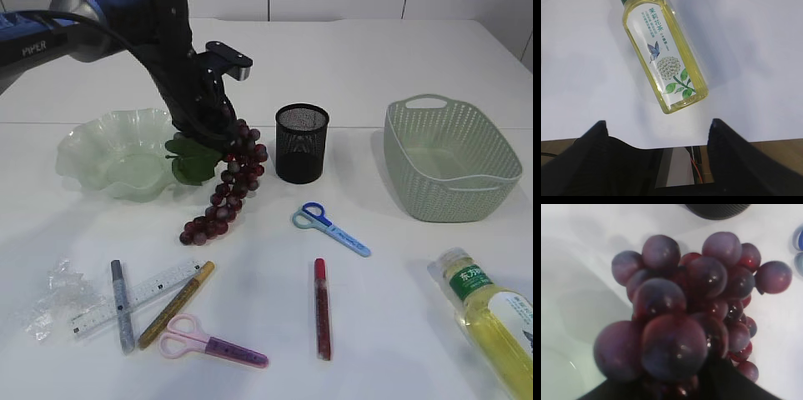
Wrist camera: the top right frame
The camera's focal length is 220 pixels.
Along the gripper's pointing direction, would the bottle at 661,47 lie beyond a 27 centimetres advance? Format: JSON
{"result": false}
